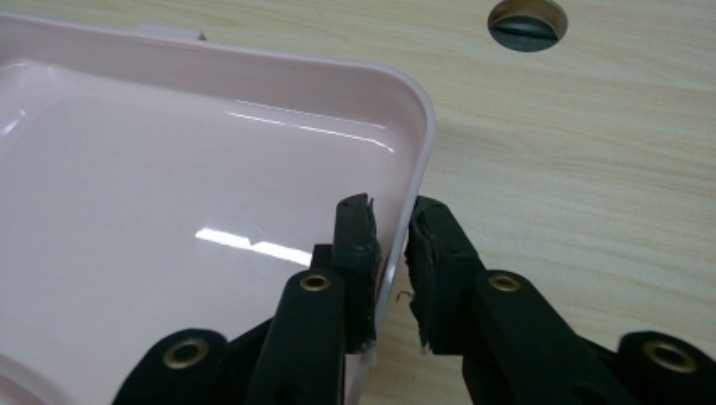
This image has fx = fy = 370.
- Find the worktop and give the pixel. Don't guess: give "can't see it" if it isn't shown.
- [591, 169]
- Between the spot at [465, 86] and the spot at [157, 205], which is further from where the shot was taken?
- The spot at [465, 86] is deeper.
